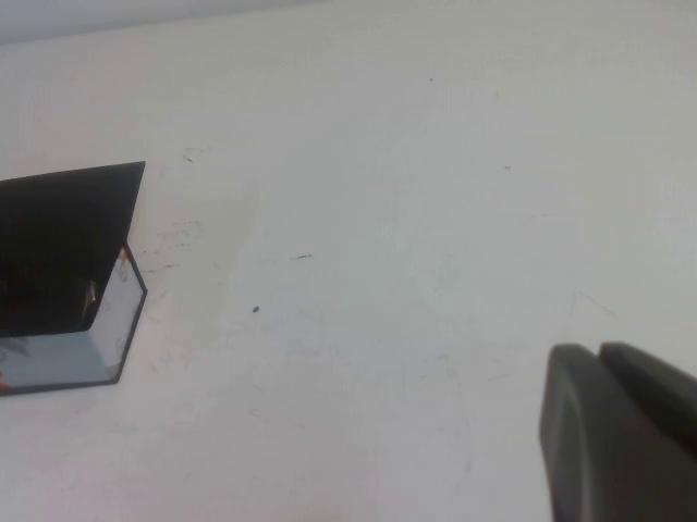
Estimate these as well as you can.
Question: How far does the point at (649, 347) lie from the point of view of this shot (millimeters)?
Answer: 291 millimeters

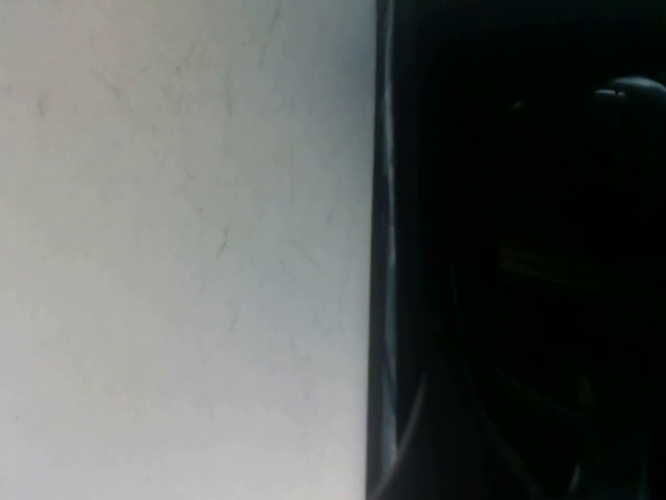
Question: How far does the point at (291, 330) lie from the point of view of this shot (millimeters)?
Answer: 137 millimeters

